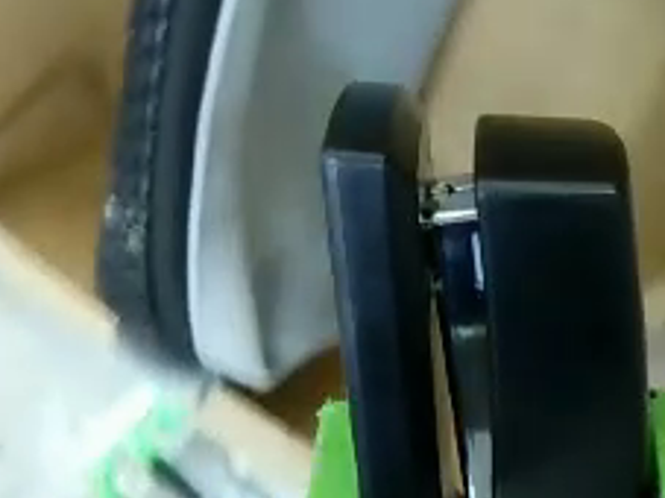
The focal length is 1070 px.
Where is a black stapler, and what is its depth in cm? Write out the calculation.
Location: (525, 329)
Opposite edges: (361, 473), (650, 443)
Apparent size = sqrt((650 - 361)^2 + (473 - 443)^2) = 291 px
True size: about 3.4 cm
Depth = focal length * true size / apparent size = 1070 * 3.4 / 291 = 12.5 cm
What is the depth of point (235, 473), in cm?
60.1
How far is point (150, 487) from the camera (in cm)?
57.0
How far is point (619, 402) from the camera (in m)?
0.119
